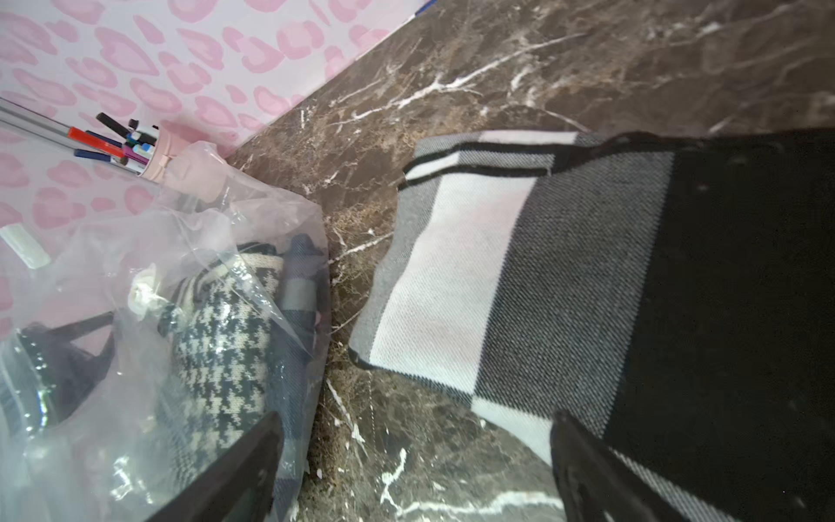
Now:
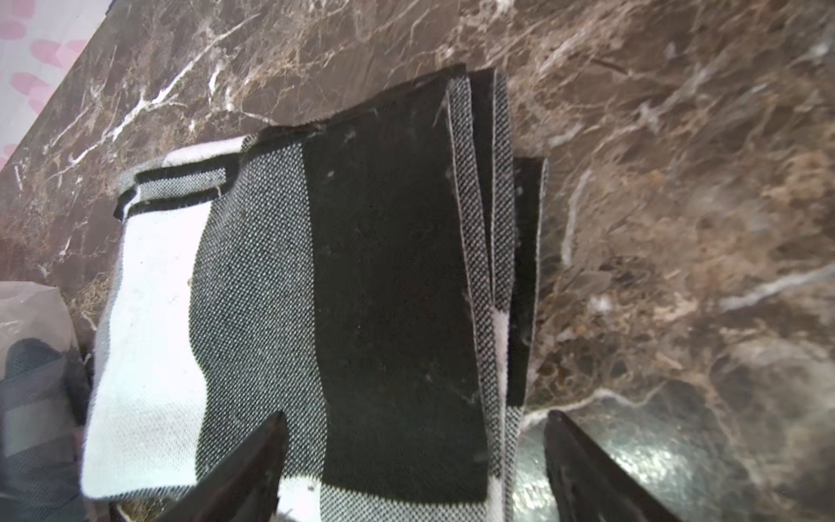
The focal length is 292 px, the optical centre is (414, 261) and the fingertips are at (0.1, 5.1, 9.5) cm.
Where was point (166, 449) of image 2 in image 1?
[452, 356]
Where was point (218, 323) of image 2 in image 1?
[533, 274]
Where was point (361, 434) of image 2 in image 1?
[660, 422]
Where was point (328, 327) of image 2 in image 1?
[657, 318]
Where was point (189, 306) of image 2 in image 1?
[507, 250]
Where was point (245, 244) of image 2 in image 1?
[588, 219]
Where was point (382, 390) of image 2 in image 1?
[714, 394]
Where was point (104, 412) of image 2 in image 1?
[397, 305]
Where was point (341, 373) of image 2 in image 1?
[659, 362]
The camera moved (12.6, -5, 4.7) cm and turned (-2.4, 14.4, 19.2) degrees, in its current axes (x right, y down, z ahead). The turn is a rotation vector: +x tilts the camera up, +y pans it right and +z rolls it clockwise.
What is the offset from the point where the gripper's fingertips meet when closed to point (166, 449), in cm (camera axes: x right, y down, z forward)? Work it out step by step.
In image 1: (452, 356)
Lens distortion: small
Corrected for the turn = (452, 356) rotated by (2.4, -14.4, -19.2) degrees = (406, 336)
Parallax in x = 406 - 166 = 240 px
Pixels from centre = 406 - 414 = -8 px
Depth = (focal length * move right - pixels from centre * move ahead) / parallax = (292 * 12.6 - (-8) * 4.7) / 240 = (3679.2 - (-37.6)) / 240 = 3716.8 / 240 = 15.5 cm
Right of the camera ≈ -13.2 cm
Down from the camera ≈ 9.3 cm
Offset = (right, down, depth) - fingertips = (-13.2, 9.3, 15.5) - (0.1, 5.1, 9.5) = (-13.3, 4.2, 6.0) cm
Between the fingers? no
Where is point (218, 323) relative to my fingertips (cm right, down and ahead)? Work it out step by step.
In image 1: (533, 274)
Lens distortion: small
Corrected for the turn = (533, 274) rotated by (2.4, -14.4, -19.2) degrees = (451, 236)
Parallax in x = 451 - 218 = 233 px
Pixels from centre = 451 - 414 = 37 px
Depth = (focal length * move right - pixels from centre * move ahead) / parallax = (292 * 12.6 - 37 * 4.7) / 233 = (3679.2 - 173.9) / 233 = 3505.3 / 233 = 15.0 cm
Right of the camera ≈ -10.0 cm
Down from the camera ≈ 3.0 cm
Offset = (right, down, depth) - fingertips = (-10.0, 3.0, 15.0) - (0.1, 5.1, 9.5) = (-10.1, -2.1, 5.5) cm
Between the fingers? no
